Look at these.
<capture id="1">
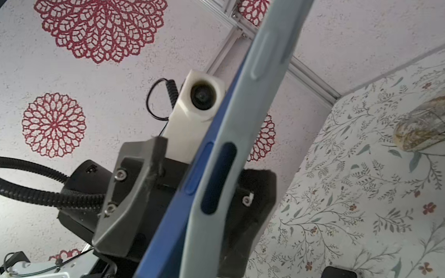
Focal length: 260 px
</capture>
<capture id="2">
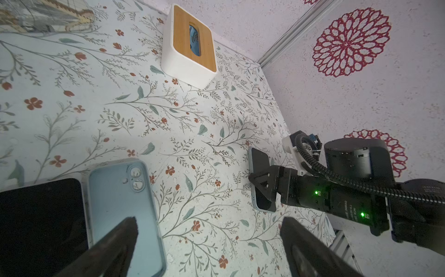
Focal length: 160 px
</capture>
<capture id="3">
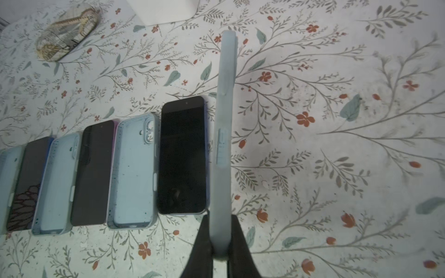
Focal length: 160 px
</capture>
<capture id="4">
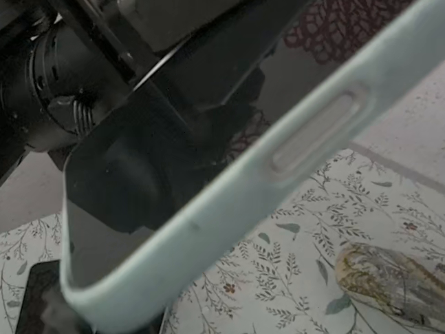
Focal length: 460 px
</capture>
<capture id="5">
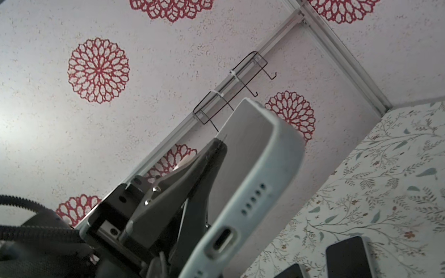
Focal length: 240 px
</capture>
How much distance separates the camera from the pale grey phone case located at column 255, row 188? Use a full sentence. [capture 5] From the lens, the pale grey phone case located at column 255, row 188 is about 0.072 m away.
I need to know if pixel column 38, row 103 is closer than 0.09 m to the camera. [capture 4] no
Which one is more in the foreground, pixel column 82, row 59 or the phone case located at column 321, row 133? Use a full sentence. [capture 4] When pixel column 82, row 59 and the phone case located at column 321, row 133 are compared by distance to the camera, the closer is the phone case located at column 321, row 133.
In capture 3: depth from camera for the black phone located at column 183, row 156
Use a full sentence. Seen from the camera, the black phone located at column 183, row 156 lies at a depth of 0.209 m.
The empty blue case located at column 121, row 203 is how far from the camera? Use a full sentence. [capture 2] The empty blue case located at column 121, row 203 lies at roughly 0.210 m from the camera.
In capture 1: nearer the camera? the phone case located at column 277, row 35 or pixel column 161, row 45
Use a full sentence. Checking the phone case located at column 277, row 35 against pixel column 161, row 45, the one with less depth is the phone case located at column 277, row 35.
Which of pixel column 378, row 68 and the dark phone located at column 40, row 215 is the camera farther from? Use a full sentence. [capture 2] Of the pair pixel column 378, row 68 and the dark phone located at column 40, row 215, the one farther out is pixel column 378, row 68.
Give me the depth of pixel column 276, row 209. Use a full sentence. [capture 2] Seen from the camera, pixel column 276, row 209 lies at a depth of 0.374 m.
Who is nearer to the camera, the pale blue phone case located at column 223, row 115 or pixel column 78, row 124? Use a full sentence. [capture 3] Checking the pale blue phone case located at column 223, row 115 against pixel column 78, row 124, the one with less depth is the pale blue phone case located at column 223, row 115.
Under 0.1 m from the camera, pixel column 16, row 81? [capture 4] no
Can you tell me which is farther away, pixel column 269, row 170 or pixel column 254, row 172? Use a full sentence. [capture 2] Measured from the camera, the farther of pixel column 269, row 170 and pixel column 254, row 172 is pixel column 254, row 172.
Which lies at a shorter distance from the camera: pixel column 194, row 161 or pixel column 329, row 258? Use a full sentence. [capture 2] Of pixel column 194, row 161 and pixel column 329, row 258, the shallower in depth is pixel column 329, row 258.
